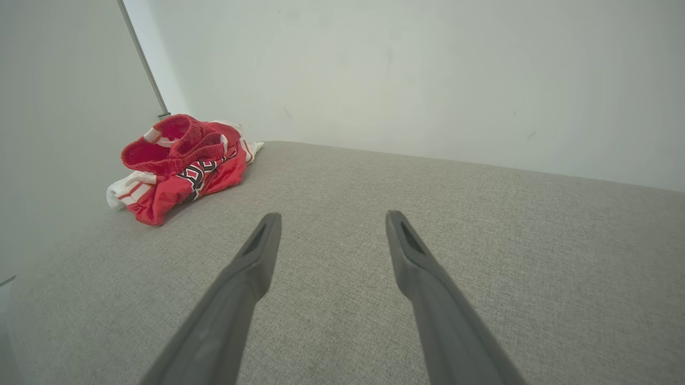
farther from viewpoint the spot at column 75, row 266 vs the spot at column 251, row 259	the spot at column 75, row 266
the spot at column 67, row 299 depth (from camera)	0.26 m
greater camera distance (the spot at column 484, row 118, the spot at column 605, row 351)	the spot at column 484, row 118
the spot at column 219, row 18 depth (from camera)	0.73 m
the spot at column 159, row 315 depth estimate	0.22 m
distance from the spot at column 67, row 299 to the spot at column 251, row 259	0.33 m
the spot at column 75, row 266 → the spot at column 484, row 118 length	0.68 m
